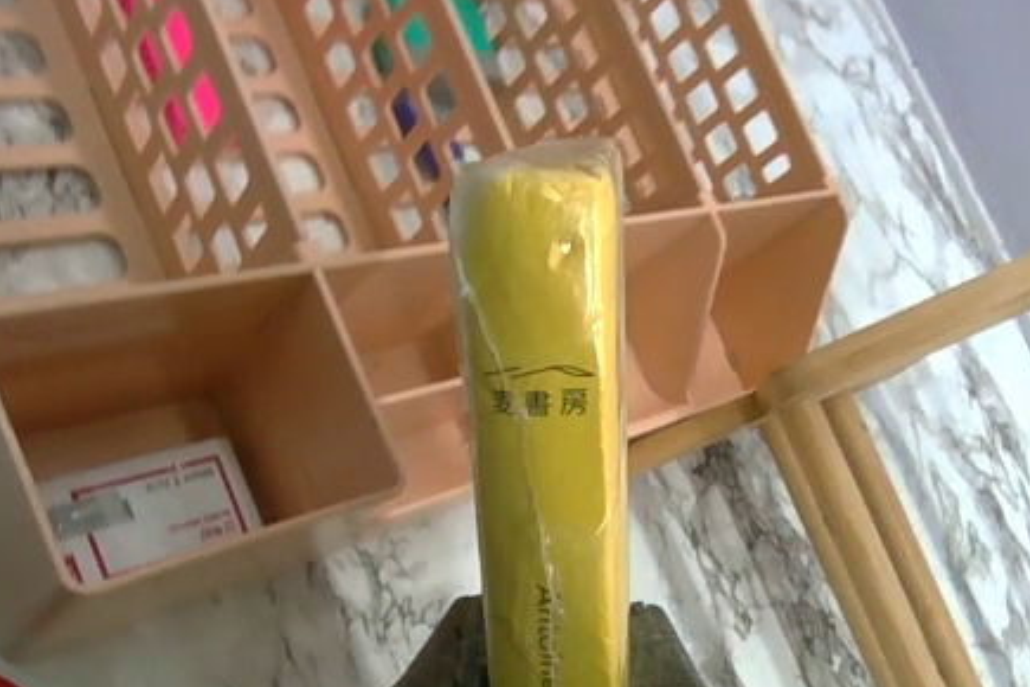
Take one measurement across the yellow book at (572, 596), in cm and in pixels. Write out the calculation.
Real size ≈ 1.3 cm
Opposite edges: (485, 598), (627, 596)
Size in the image = √((627 - 485)² + (598 - 596)²) = 142 px
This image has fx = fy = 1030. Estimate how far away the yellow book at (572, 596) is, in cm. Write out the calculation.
Depth = focal length · real size / size in the image = 1030 · 1.3 / 142 = 9.4 cm
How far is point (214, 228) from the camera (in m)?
0.293
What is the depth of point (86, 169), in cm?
32.0
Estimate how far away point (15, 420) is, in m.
0.266
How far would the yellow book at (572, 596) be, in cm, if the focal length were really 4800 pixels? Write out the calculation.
Depth = focal length · real size / size in the image = 4800 · 1.3 / 142 = 43.9 cm
